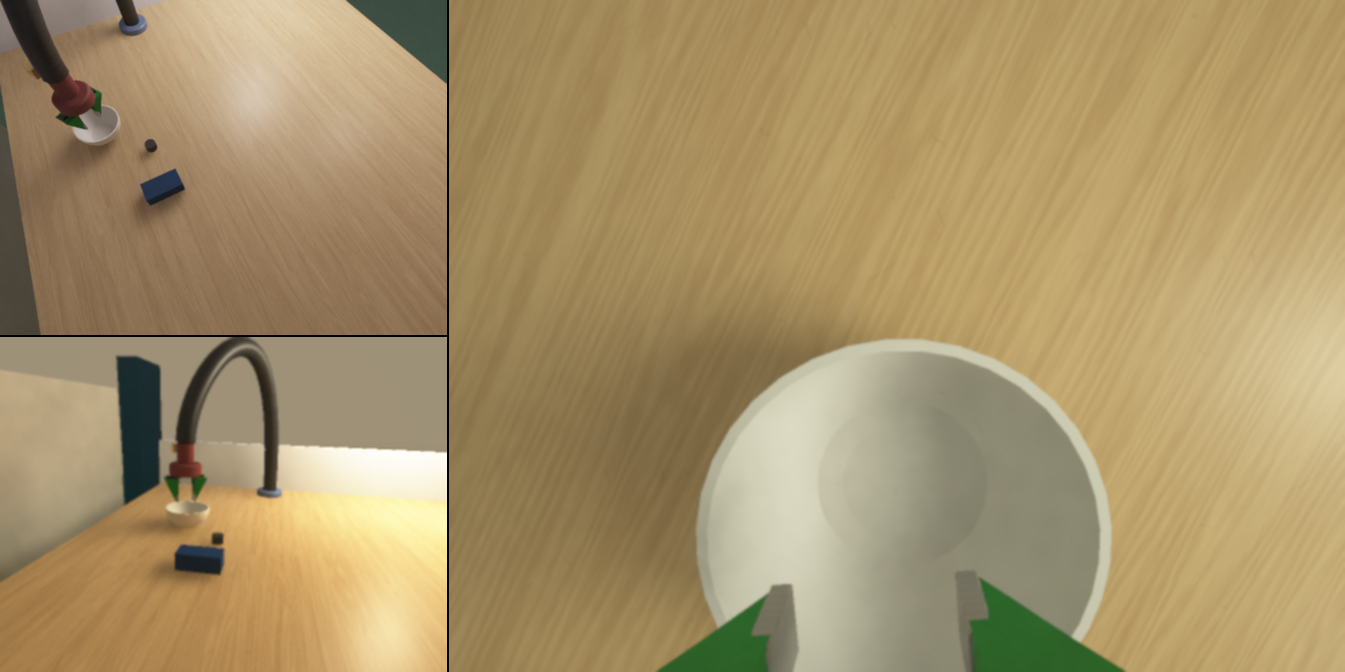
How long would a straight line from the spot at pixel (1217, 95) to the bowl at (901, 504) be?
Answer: I get 18.0 cm.
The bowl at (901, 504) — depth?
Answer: Around 17.5 cm.
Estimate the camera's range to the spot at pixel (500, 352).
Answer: 17.5 cm.
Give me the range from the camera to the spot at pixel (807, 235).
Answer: Roughly 17.1 cm from the viewpoint.
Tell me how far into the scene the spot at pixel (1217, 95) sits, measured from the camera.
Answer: I'd say 16.6 cm.
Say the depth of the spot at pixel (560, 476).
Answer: I'd say 17.9 cm.
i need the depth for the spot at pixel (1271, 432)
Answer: The depth is 17.7 cm.
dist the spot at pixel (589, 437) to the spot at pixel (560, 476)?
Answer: It comes to 1.9 cm.
